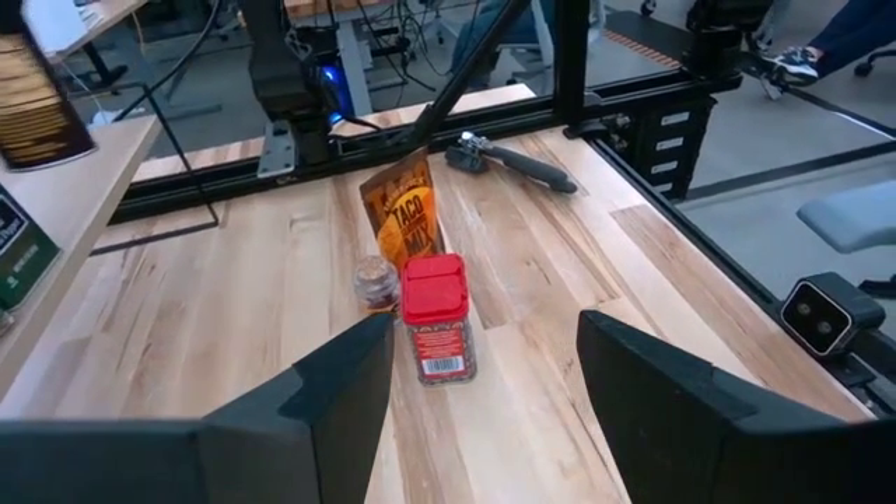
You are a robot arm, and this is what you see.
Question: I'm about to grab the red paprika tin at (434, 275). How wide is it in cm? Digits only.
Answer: 4.2

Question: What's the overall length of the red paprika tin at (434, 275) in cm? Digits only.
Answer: 9.8

